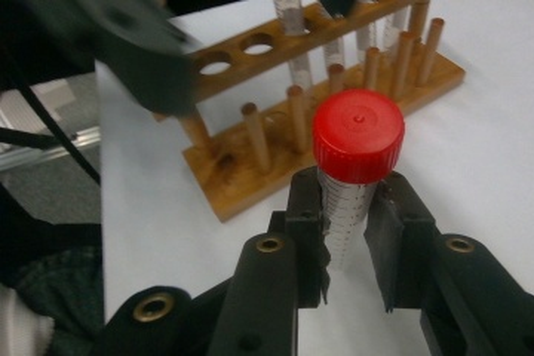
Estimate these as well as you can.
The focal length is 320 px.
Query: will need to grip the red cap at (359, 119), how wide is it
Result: 18 mm
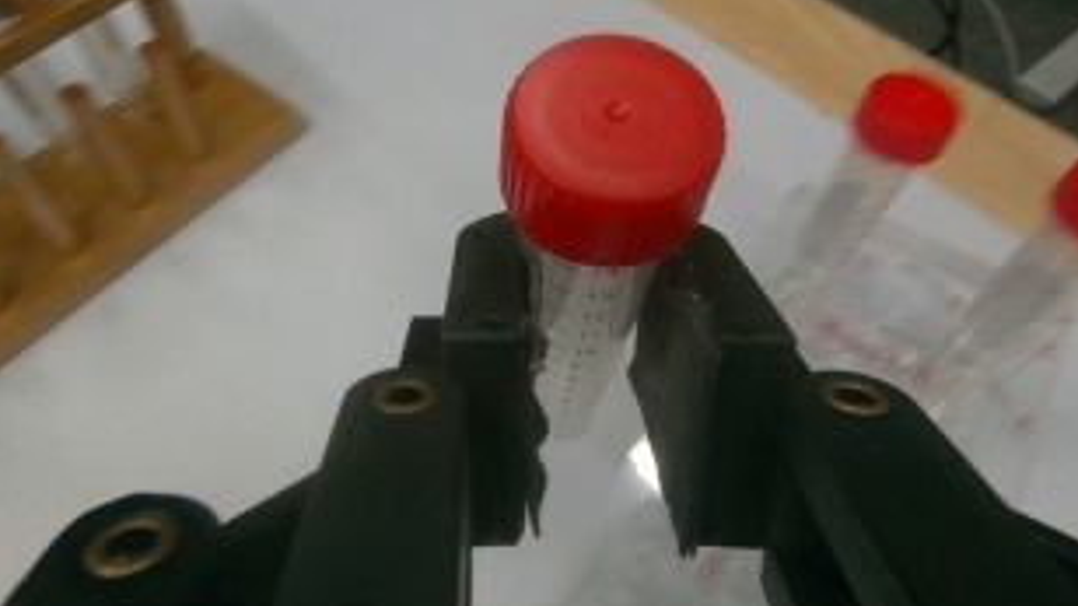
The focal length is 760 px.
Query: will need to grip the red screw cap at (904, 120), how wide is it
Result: 19 mm
